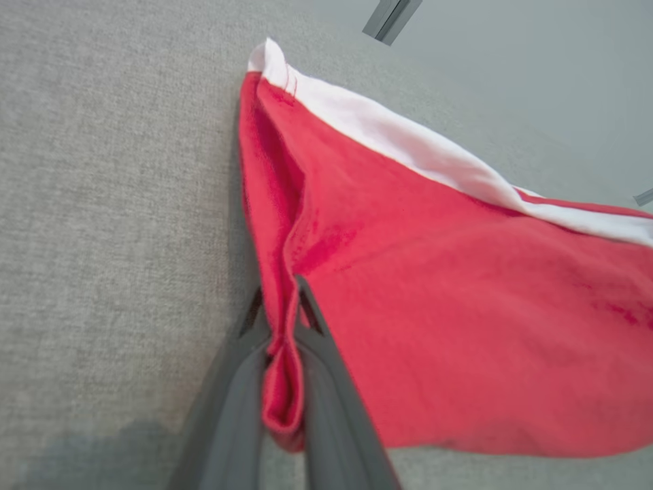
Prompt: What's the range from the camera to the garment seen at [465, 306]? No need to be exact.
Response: I'd say 0.14 metres.

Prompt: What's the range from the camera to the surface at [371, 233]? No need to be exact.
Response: I'd say 0.14 metres.

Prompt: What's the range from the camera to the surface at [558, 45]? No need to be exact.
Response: I'd say 0.63 metres.

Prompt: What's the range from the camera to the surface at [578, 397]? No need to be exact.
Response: I'd say 0.15 metres.

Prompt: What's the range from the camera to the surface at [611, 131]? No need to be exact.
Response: I'd say 0.84 metres.

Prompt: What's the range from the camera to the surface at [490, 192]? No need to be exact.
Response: I'd say 0.19 metres.

